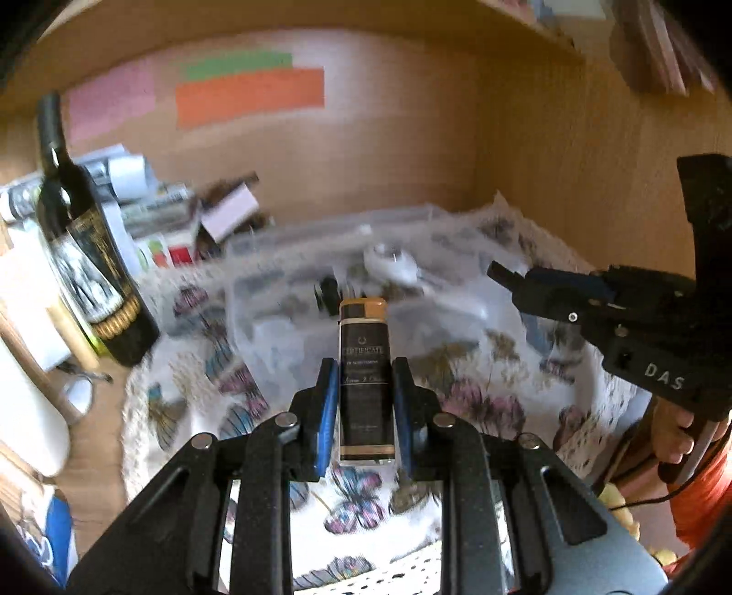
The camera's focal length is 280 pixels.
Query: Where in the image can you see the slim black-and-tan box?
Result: x=364, y=365
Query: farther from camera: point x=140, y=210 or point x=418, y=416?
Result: Point x=140, y=210, it's more distant.
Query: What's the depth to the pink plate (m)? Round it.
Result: I don't see any pink plate in this image.
